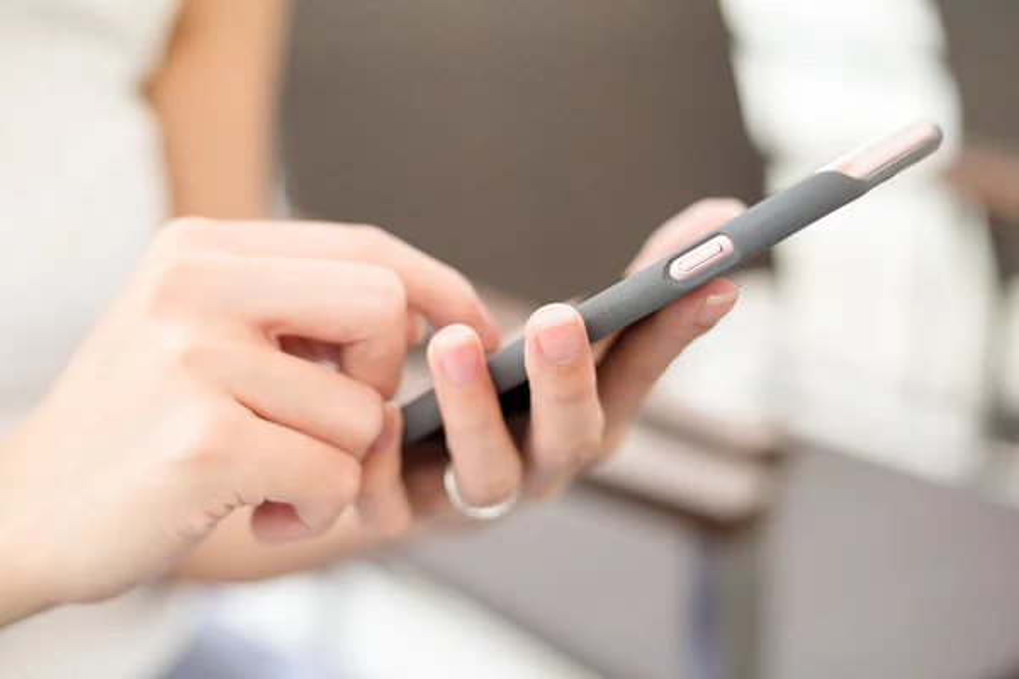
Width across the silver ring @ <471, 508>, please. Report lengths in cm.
It's about 2.0 cm across.
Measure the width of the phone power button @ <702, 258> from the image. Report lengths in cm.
Probably around 0.5 cm.
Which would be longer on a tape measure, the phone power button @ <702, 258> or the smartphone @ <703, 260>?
I'd go with the smartphone.
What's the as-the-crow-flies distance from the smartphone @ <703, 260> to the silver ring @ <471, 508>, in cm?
Straight line: 11.0 cm.
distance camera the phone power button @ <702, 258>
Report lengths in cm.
About 32.4 cm.
